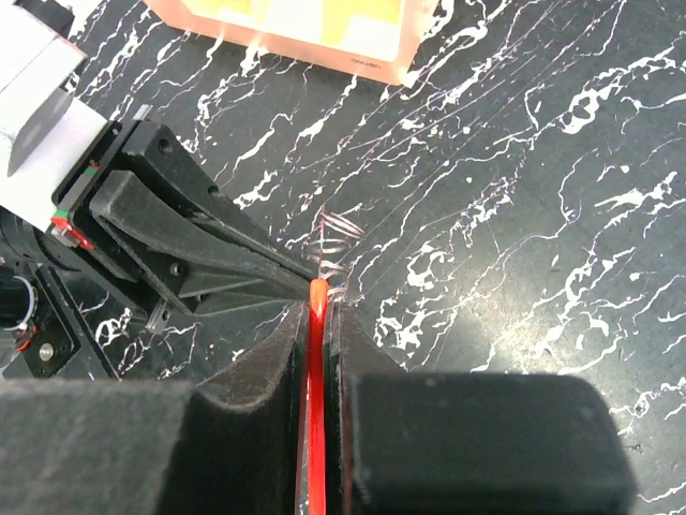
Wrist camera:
### Where along the depth axis is the surface at <190, 235>, counting from the camera?
19.8 cm

### Which is closest to the camera between the surface at <558, 186> and the surface at <50, 19>?
The surface at <50, 19>

### Find the distance between the surface at <550, 258> and the camera.
35.7 cm

### How far is the surface at <644, 239> from me, looking through this camera?
33.8 cm

